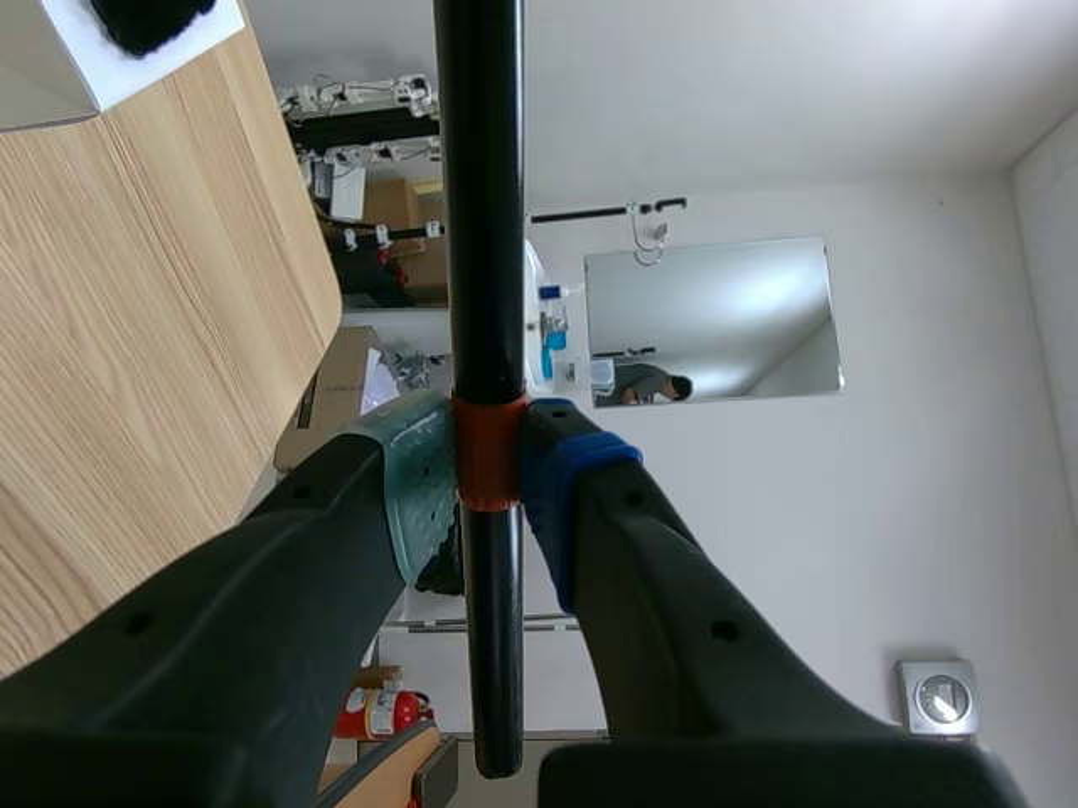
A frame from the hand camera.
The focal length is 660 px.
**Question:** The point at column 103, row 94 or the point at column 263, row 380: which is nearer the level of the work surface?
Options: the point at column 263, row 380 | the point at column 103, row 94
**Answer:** the point at column 263, row 380

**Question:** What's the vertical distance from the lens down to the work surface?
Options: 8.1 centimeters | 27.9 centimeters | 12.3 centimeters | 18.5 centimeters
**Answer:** 27.9 centimeters

